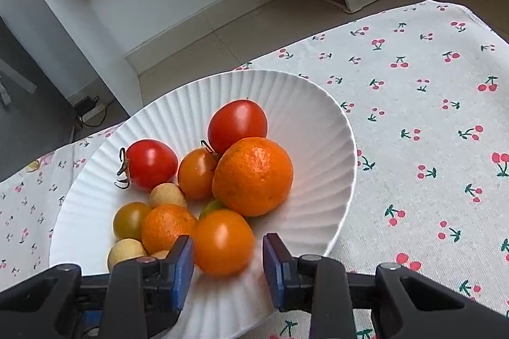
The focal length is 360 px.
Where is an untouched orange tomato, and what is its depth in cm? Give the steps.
Position in the image: (225, 242)
Opposite edges: (220, 210), (227, 275)
Size in the image = sqrt((227 - 220)^2 + (275 - 210)^2) = 65 px
True size: about 3.3 cm
Distance from the camera = focal length * true size / size in the image = 360 * 3.3 / 65 = 18.3 cm
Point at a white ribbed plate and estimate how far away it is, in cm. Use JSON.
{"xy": [306, 120], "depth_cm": 21.8}
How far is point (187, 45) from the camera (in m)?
1.293
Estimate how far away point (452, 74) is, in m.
0.223
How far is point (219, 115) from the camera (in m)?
0.226
